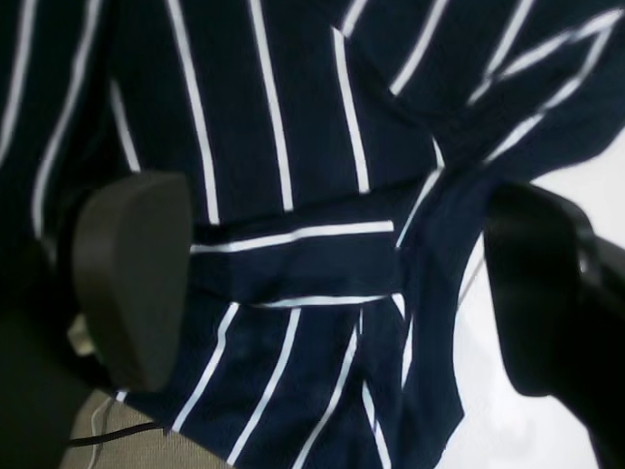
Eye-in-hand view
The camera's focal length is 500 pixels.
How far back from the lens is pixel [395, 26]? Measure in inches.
Approximately 6.7 inches.
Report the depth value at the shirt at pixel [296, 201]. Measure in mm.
Approximately 176 millimetres.
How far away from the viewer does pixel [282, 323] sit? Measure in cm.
Approximately 18.7 centimetres.
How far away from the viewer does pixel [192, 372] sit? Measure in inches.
Approximately 7.8 inches.
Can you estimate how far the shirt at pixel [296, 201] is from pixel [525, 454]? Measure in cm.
Approximately 14.6 centimetres.
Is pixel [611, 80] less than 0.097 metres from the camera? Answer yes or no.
No.
